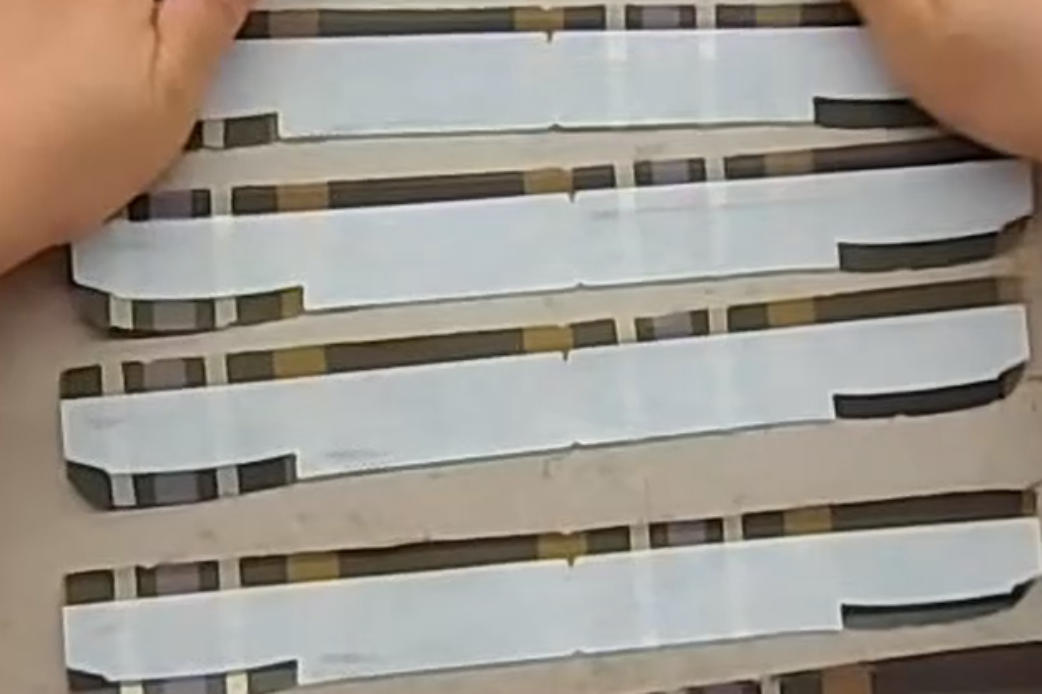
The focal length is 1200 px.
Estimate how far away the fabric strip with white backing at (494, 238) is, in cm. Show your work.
Endpoints: (76, 280), (1027, 214)
Actual span: about 26.2 cm
Apparent span = sqrt((1027 - 76)^2 + (280 - 214)^2) = 953 px
Distance = focal length * actual span / apparent span = 1200 * 26.2 / 953 = 33.0 cm
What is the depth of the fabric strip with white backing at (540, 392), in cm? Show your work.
Endpoints: (65, 459), (1028, 355)
Actual span: about 26.5 cm
Apparent span = sqrt((1028 - 65)^2 + (459 - 355)^2) = 969 px
Distance = focal length * actual span / apparent span = 1200 * 26.5 / 969 = 32.8 cm
